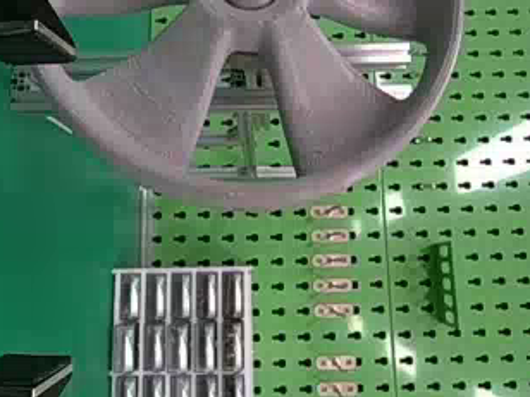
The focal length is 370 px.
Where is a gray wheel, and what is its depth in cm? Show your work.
Location: (135, 109)
Edges: (55, 104), (436, 104)
Apparent span = 436 - 55 = 381 px
True span ~ 23.1 cm
Distance = focal length * true span / apparent span = 370 * 23.1 / 381 = 22.4 cm
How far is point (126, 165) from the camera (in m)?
0.215
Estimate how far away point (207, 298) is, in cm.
59.3
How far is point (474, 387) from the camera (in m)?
0.716
